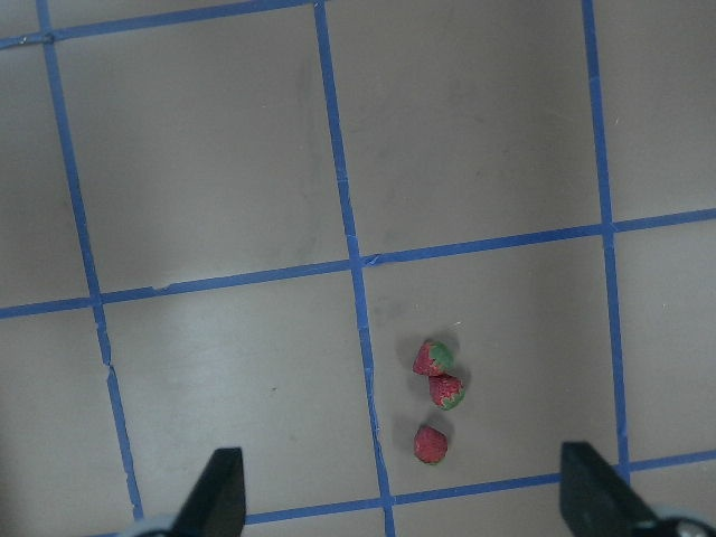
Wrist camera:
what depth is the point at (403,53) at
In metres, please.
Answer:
approximately 0.459 m
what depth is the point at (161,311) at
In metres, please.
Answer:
approximately 0.485 m
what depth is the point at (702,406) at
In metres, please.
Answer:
approximately 0.503 m
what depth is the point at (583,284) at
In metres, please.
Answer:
approximately 0.487 m
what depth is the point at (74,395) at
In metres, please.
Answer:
approximately 0.493 m
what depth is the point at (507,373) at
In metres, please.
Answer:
approximately 0.498 m
